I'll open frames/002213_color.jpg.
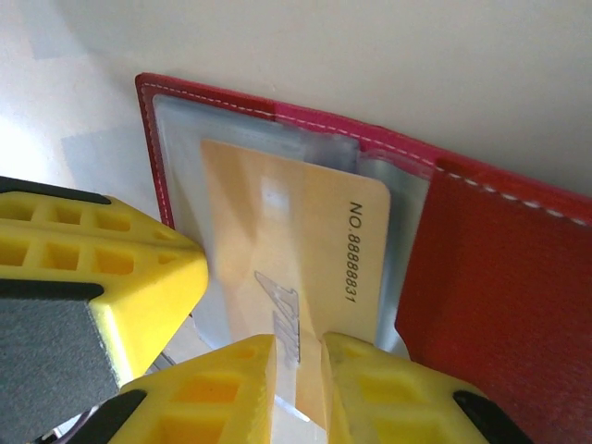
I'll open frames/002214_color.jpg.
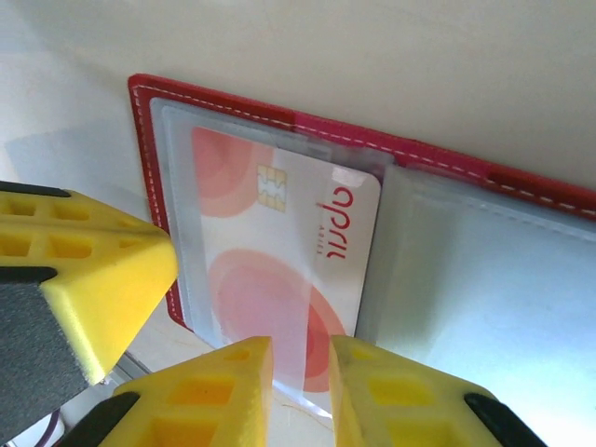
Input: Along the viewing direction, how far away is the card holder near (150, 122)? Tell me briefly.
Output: About 11.1 cm.
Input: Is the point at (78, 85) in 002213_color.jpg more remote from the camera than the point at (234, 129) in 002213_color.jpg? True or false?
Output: true
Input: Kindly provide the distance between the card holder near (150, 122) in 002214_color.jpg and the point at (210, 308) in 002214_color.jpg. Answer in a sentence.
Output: It's about 6.8 cm.
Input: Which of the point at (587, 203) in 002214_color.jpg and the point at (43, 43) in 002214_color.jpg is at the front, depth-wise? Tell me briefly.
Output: The point at (587, 203) in 002214_color.jpg, by the look of it.
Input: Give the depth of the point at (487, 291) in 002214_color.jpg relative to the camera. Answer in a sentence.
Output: Its depth is about 7.0 cm.
